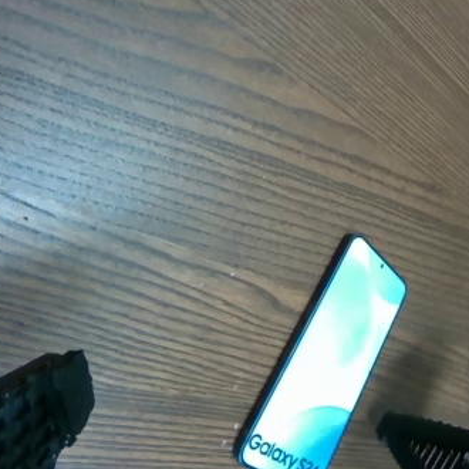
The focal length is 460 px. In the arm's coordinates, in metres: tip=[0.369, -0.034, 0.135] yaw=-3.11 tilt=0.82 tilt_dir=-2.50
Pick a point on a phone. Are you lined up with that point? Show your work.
Phone: at (294, 425)
Spot straight below the gripper: (80, 282)
Offset right in the picture ≈ 0.120 m
Offset up in the picture ≈ -0.099 m
Picture right, in the arm's axes = (cos(yaw), sin(yaw)) = (cos(-3.11), sin(-3.11)) = (-1.000, -0.032)
Picture up, in the arm's axes = (-sin(yaw), cos(yaw)) = (0.032, -1.000)
Move = offset right × picture right + offset up × picture up = 0.120 × (-1.000, -0.032) + (-0.099) × (0.032, -1.000) = (-0.123, 0.095) m
Target = tip + move = (0.369, -0.034) + (-0.123, 0.095) = (0.246, 0.061) m
Length of the move = √((-0.123)² + 0.095²) = 0.155 m
Lined up (within 0.02 m)? 0.155 ≥ 0.02, so no
